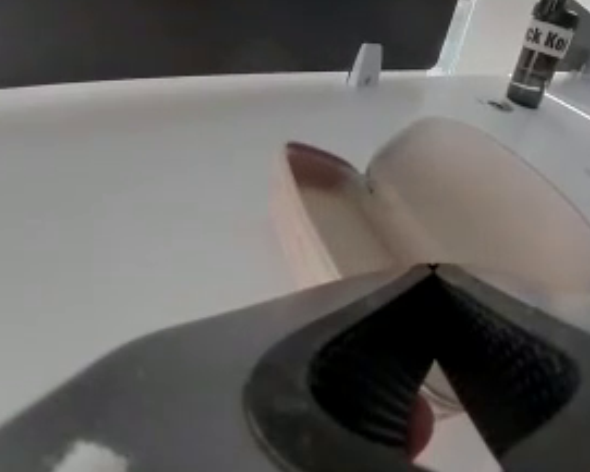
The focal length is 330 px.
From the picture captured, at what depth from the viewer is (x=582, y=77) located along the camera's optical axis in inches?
32.84

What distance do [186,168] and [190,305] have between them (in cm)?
10.8

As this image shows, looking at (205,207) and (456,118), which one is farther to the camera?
(456,118)

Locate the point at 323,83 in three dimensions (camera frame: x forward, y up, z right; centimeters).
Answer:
(38.3, 18.3, 2.5)

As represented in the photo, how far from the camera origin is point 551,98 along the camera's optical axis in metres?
0.511

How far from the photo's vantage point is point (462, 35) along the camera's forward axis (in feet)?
2.404

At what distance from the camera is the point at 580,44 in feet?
2.187

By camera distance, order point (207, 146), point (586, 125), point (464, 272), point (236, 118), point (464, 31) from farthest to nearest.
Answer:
point (464, 31) → point (586, 125) → point (236, 118) → point (207, 146) → point (464, 272)

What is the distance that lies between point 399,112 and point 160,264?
293 mm

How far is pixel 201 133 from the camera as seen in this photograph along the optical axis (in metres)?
0.277

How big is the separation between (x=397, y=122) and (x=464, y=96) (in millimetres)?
193

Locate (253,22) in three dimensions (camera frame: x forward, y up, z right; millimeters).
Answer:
(287, 196, -54)

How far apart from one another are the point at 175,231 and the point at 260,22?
0.708 ft

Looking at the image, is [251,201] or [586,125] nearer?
[251,201]

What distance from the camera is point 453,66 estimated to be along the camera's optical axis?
80.2 centimetres

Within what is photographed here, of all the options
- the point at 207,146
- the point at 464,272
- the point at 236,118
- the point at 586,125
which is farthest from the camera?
the point at 586,125

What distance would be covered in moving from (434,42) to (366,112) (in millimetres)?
206

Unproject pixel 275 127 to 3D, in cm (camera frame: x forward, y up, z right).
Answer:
(29.7, 9.4, -2.1)

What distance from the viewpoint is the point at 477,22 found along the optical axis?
28.08 inches

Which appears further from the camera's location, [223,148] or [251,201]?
[223,148]

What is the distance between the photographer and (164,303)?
6.90 inches

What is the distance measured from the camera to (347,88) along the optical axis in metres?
0.386

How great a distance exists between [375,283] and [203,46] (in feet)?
0.926
